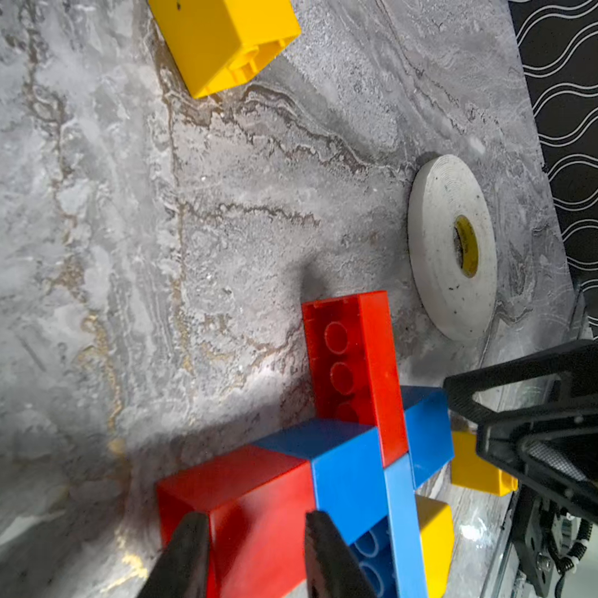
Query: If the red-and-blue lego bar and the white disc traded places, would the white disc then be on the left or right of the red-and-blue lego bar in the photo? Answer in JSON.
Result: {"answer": "left"}
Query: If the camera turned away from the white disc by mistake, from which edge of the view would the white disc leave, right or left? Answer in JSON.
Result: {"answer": "right"}
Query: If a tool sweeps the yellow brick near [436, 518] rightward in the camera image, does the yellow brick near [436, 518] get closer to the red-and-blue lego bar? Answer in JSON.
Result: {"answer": "no"}
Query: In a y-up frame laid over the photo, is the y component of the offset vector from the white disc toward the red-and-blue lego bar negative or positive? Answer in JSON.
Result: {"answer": "negative"}
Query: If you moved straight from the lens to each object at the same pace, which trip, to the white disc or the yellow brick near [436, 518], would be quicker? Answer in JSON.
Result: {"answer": "the yellow brick"}
